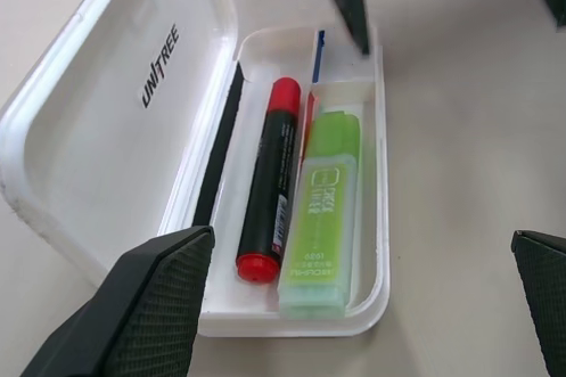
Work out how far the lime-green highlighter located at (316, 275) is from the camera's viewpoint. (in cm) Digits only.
16.7
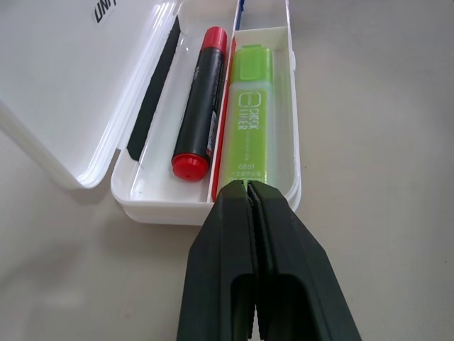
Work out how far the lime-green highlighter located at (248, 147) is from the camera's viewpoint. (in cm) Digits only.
13.3
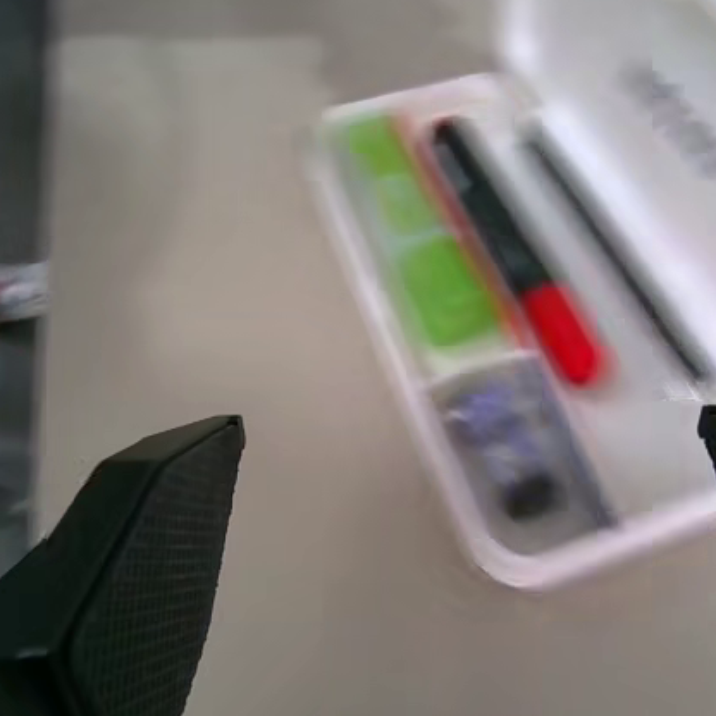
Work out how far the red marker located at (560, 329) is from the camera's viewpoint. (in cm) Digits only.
22.1
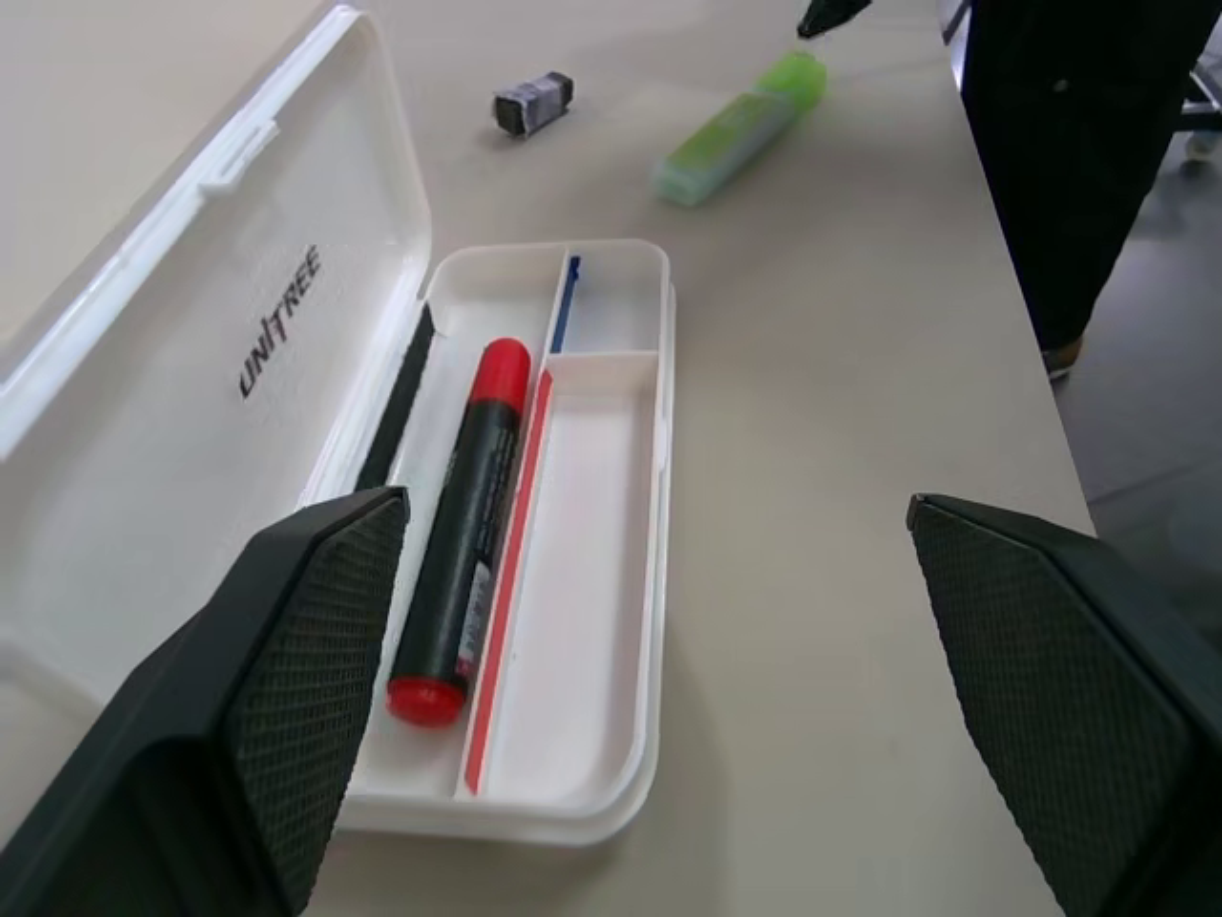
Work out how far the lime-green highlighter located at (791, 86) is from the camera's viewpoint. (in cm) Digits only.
35.1
